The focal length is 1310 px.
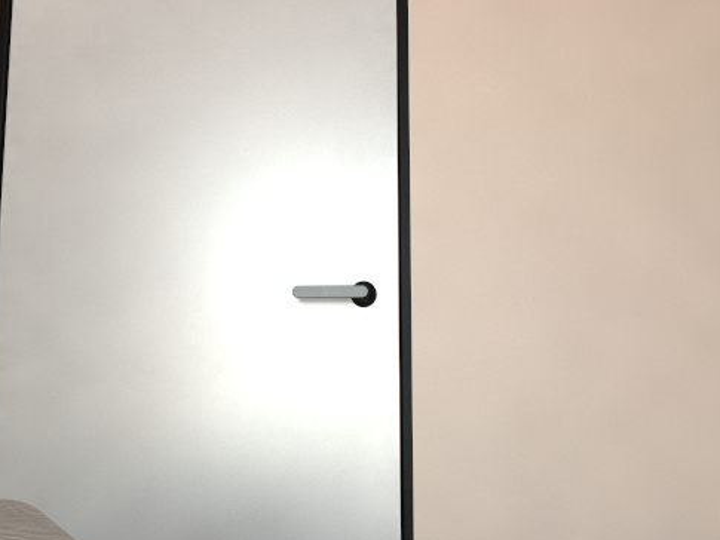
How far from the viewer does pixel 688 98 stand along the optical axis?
9.68ft

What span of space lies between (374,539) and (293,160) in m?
0.87

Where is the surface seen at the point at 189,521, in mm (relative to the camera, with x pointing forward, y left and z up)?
(2951, 381, -556)

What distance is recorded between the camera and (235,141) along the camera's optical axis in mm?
3063

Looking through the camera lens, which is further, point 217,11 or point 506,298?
point 217,11

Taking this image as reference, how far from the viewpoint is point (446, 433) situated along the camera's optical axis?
2.89m

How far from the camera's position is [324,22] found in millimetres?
3088

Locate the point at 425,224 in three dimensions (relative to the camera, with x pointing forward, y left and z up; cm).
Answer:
(295, -15, 10)

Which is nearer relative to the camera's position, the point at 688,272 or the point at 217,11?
the point at 688,272

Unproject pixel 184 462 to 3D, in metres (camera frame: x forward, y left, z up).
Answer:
(2.97, 0.39, -0.43)

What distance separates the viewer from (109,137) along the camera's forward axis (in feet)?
10.1

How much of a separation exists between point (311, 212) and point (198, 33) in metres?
0.52

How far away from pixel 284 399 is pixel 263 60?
31.5 inches

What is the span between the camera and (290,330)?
2.99 meters

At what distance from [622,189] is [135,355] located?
1168 mm

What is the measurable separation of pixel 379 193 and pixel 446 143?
195 millimetres

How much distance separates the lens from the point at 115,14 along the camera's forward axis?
313 centimetres

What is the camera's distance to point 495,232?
9.64 feet

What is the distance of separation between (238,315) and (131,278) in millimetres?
267

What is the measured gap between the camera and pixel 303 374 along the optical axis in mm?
2978
